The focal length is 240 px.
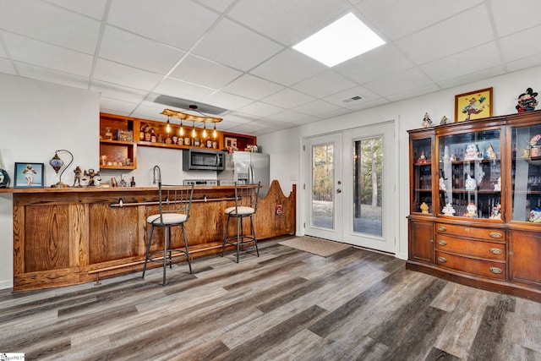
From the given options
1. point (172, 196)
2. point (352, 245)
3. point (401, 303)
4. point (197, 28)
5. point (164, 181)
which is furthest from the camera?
point (164, 181)

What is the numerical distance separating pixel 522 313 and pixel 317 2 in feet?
10.6

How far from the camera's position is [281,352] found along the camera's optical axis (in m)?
1.73

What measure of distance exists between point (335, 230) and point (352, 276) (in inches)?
71.3

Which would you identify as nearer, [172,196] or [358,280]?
[358,280]

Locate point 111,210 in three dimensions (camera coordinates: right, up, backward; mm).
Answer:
(-2035, -389, -3127)

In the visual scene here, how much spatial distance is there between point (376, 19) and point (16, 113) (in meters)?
4.10

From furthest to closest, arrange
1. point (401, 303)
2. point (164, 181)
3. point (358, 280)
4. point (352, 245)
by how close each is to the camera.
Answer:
point (164, 181), point (352, 245), point (358, 280), point (401, 303)

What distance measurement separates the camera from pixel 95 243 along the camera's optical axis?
3027 millimetres

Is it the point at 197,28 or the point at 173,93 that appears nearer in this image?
the point at 197,28

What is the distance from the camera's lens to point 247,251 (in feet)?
13.6

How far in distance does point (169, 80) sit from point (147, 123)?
2391mm

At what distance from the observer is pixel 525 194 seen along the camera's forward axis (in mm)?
2715

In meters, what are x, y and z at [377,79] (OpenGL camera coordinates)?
(1.35, 1.27, -3.10)

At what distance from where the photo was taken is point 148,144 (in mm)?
5082

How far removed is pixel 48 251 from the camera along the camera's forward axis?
2.80m

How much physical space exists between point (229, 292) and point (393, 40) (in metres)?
2.97

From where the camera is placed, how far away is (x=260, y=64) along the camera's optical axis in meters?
2.69

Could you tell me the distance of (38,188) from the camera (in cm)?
283

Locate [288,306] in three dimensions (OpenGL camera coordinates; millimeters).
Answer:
(175, -1212, -2355)

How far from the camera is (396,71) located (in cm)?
287

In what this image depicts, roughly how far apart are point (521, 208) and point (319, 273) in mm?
2383

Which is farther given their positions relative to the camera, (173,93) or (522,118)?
(173,93)
